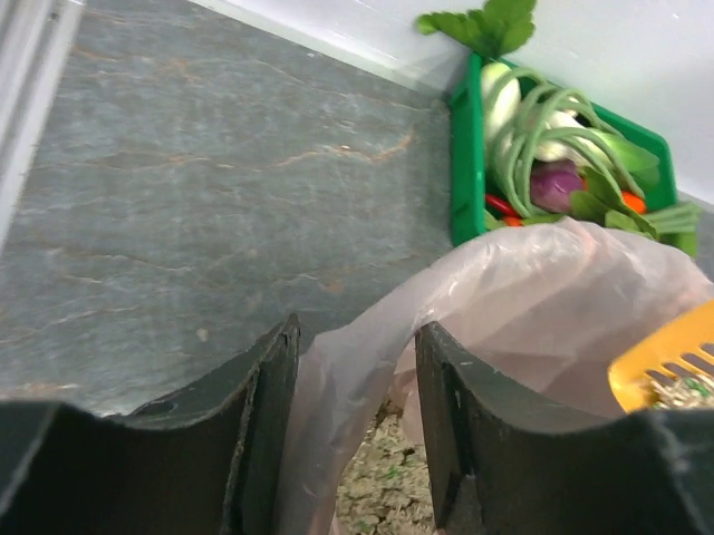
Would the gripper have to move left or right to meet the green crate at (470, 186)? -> Right.
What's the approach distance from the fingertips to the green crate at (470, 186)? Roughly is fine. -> 28 cm.
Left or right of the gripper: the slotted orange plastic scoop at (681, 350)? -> Right.
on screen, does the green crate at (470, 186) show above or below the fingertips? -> Above.
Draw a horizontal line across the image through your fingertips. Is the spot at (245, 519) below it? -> Yes.
